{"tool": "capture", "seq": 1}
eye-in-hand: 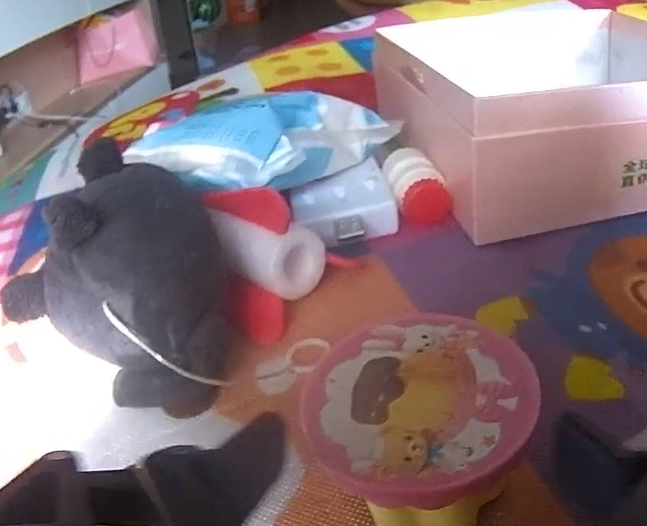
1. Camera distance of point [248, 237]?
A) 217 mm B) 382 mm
A
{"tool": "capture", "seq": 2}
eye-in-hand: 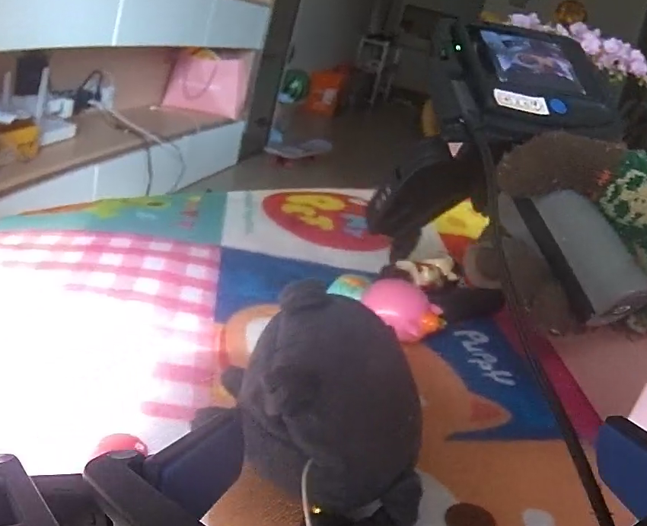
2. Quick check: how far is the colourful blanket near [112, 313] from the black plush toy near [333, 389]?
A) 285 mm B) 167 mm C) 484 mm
B
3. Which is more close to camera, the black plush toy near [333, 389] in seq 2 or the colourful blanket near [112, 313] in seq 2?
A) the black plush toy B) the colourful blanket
A
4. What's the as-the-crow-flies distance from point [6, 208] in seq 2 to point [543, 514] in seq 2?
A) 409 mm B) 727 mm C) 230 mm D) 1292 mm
D
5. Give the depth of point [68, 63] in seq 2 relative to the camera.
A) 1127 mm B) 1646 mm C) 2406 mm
B
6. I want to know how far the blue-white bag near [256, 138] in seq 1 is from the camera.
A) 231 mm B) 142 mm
A
